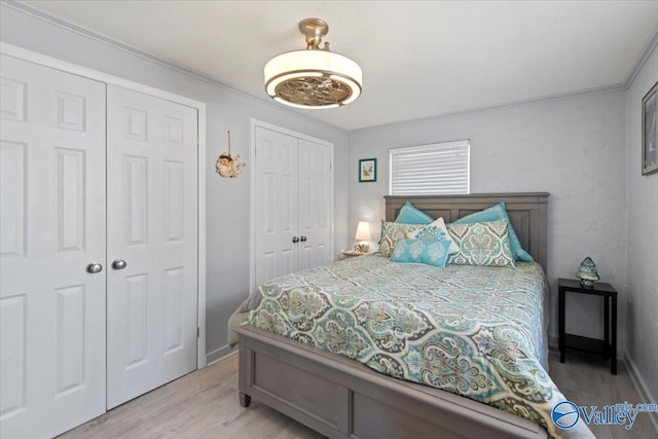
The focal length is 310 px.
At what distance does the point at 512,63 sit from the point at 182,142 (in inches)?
101

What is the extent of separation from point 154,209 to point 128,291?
1.93ft

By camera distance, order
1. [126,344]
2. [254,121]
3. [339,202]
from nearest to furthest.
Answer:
1. [126,344]
2. [254,121]
3. [339,202]

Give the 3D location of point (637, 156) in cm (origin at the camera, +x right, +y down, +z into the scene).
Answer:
(239, -48, 243)

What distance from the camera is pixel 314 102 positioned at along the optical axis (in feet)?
6.75

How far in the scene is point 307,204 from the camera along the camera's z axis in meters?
3.70

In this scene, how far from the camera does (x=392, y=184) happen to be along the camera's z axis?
13.4ft

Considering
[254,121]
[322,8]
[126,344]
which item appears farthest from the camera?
[254,121]

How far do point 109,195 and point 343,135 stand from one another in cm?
302

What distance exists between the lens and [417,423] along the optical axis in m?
1.38

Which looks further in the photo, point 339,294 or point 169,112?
point 169,112

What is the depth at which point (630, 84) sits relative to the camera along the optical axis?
2639 millimetres

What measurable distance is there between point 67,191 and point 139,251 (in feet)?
1.82

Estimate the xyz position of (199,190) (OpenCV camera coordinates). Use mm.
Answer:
(-1047, -234, 2551)

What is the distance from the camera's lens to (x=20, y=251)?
5.55ft

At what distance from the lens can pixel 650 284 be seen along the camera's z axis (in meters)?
2.09

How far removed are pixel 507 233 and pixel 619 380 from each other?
1.34 metres

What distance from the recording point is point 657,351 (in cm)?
196

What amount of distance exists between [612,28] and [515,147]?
1454mm

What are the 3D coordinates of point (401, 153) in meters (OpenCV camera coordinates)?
(0.92, -0.84, 3.99)

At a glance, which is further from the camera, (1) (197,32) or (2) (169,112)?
(2) (169,112)

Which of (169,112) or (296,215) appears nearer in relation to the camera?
(169,112)

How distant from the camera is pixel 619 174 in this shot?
2.79 meters
